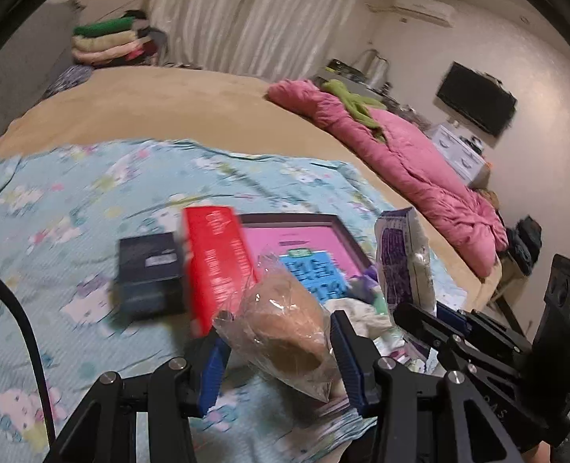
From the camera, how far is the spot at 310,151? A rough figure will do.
approximately 30 in
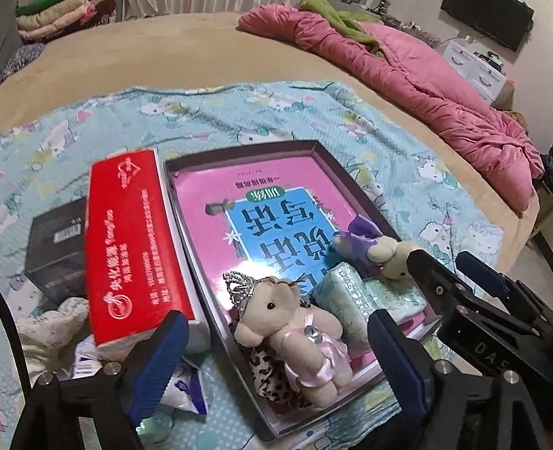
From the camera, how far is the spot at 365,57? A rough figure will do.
approximately 27 in
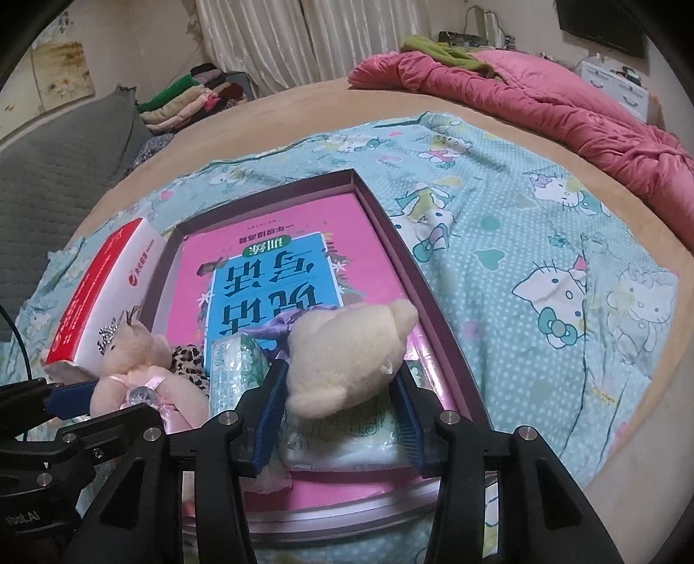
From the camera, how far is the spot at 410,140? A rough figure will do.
approximately 15 in
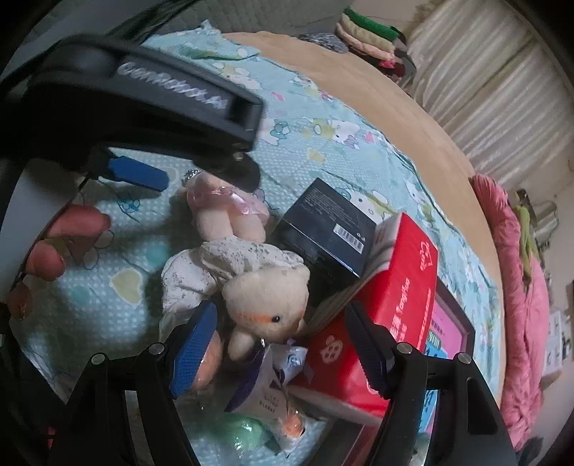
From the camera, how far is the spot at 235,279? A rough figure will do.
approximately 5 in
